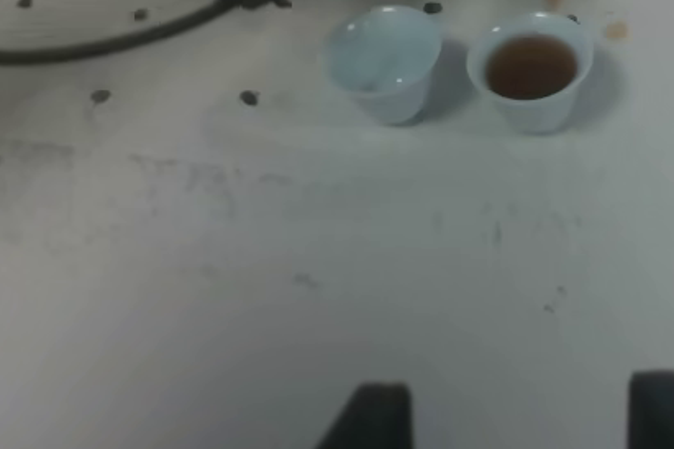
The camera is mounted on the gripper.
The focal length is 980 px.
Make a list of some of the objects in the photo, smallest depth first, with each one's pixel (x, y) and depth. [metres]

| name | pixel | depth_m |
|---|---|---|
| white cup | [543, 117] | 0.452 |
| white cup | [386, 58] | 0.490 |

